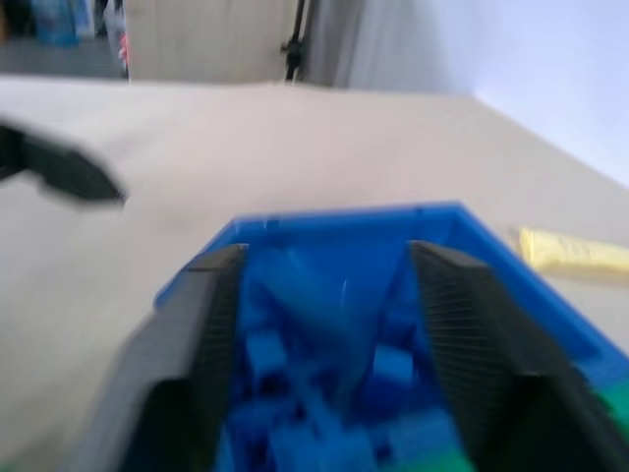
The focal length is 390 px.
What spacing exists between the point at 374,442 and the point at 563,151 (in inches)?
27.10

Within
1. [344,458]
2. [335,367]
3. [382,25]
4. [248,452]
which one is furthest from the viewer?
[382,25]

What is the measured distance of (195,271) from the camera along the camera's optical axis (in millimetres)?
77

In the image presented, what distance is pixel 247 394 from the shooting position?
0.18 m

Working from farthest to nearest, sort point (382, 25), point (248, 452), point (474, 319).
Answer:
point (382, 25) → point (248, 452) → point (474, 319)

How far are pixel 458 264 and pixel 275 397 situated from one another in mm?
130

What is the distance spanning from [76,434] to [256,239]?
0.12m

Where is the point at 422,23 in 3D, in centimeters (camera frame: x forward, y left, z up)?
(87.7, -25.5, 48.1)

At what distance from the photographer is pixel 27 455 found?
172 mm

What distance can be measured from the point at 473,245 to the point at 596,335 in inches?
2.86

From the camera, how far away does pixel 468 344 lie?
0.07 m

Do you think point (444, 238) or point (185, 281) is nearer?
point (185, 281)

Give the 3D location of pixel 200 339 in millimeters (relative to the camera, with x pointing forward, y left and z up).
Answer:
(62, 17, -17)

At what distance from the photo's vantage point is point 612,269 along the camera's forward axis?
33.8 centimetres

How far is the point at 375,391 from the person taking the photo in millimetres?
199

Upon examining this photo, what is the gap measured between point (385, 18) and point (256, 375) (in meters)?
1.01

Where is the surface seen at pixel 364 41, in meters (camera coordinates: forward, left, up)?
(1.043, -0.147, 0.521)

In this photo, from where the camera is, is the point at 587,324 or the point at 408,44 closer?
the point at 587,324

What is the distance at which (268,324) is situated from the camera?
201mm

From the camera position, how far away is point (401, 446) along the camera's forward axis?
11.8 cm

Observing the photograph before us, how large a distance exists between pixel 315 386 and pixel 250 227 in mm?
83

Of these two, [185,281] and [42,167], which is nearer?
[185,281]

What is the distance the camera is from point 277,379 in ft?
0.60
